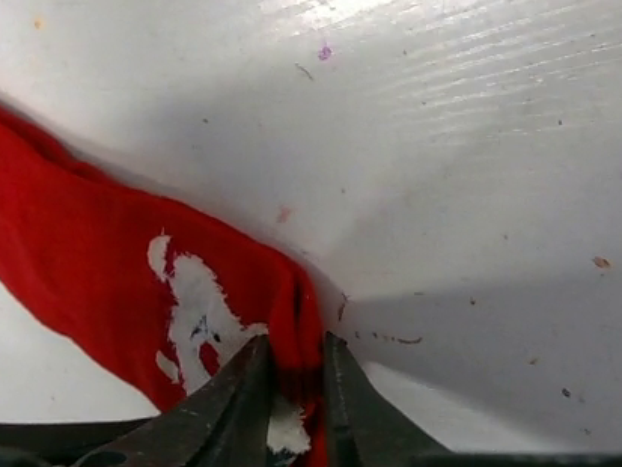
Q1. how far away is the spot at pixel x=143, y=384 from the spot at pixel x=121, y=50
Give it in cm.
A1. My estimate is 11.2 cm.

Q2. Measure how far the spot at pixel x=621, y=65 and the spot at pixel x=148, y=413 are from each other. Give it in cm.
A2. It's about 20.9 cm.

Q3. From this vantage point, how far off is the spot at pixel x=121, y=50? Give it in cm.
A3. I'd say 16.1 cm.

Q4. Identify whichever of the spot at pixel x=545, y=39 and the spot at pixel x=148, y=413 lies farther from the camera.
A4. The spot at pixel x=148, y=413 is farther.

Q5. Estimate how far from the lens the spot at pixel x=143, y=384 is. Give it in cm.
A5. It's 20.7 cm away.

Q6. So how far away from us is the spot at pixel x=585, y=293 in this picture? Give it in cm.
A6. I'd say 11.3 cm.

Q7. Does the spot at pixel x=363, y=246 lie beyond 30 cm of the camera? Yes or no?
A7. No.

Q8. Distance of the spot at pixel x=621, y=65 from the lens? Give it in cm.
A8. Roughly 9.6 cm from the viewpoint.

